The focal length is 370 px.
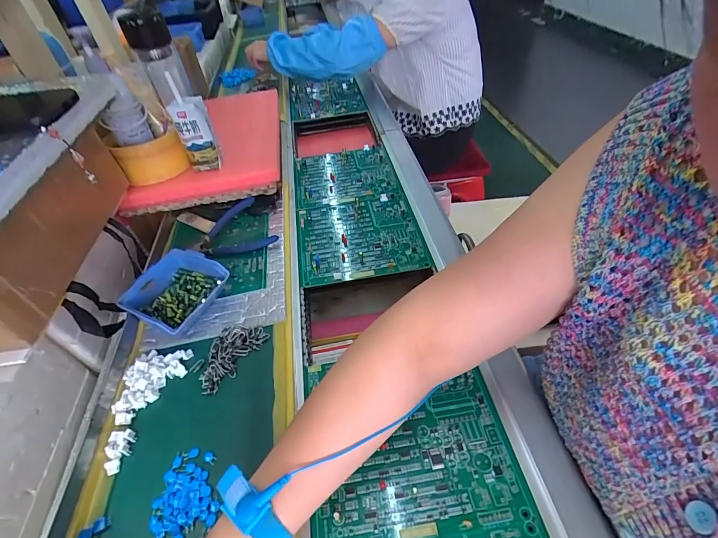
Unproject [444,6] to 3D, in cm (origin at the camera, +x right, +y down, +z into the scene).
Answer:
(19.8, -60.7, 85.8)

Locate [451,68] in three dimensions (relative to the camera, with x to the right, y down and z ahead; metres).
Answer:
(0.240, -0.524, 0.970)

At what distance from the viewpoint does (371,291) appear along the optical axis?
63.2 cm

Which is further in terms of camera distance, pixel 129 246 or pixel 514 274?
pixel 129 246

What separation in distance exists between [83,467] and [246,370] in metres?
0.170

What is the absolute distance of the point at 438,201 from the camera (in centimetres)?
75.6

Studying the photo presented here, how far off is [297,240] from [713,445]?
0.493 m

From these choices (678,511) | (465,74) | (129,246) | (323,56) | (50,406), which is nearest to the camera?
(678,511)

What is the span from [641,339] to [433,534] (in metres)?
0.224

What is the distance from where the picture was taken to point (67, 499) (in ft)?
1.117

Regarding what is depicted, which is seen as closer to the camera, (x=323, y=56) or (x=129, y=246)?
(x=129, y=246)

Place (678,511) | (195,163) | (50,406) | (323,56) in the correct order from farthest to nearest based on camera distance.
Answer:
(323,56), (195,163), (50,406), (678,511)

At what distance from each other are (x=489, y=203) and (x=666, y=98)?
768 mm

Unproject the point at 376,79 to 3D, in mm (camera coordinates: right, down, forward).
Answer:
(49, -525, 1032)

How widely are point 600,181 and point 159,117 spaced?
658mm

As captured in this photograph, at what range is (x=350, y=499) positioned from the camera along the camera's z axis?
0.330m

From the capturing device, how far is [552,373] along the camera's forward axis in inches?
12.88

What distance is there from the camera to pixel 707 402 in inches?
8.19

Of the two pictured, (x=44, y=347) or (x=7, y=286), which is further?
(x=44, y=347)

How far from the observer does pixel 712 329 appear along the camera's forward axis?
19.7 cm

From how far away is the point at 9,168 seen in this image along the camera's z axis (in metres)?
0.313

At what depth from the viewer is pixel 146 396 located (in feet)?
1.328

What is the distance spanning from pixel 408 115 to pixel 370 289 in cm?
65.8
